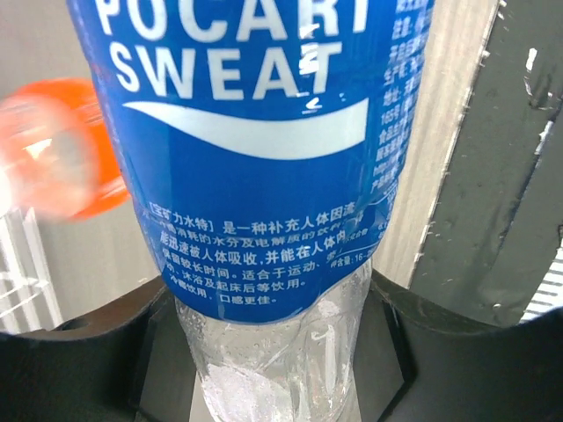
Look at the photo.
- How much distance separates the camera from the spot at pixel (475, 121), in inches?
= 10.2
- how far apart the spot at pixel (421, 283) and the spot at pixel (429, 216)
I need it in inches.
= 2.7
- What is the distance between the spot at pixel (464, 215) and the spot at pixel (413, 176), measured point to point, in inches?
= 2.2
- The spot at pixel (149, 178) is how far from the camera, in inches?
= 2.5
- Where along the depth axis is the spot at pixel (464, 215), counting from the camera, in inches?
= 11.4
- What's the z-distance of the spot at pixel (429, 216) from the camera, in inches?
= 11.7
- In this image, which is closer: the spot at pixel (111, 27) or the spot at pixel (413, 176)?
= spot at pixel (111, 27)
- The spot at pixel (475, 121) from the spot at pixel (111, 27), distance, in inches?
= 10.8
